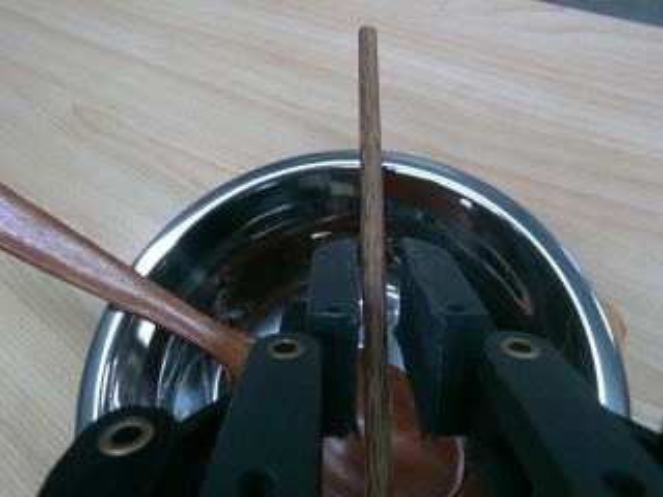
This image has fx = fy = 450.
> If you measured straight from the point at 417,117 to the point at 168,237 with a ruler, what would you get? A rough figure will do.
136 millimetres
> As seen in the photo, which lies farther from the camera: the point at 585,150 or the point at 183,237?
the point at 585,150
> Does the point at 417,117 appear closer to the camera than the point at 262,228 in this picture? (Y/N)
N
> Camera-to-point at 168,237 range? A rough figure will do.
138 millimetres
> Estimate how far from the lens the point at 423,477 is. A rough figure will do.
110 millimetres
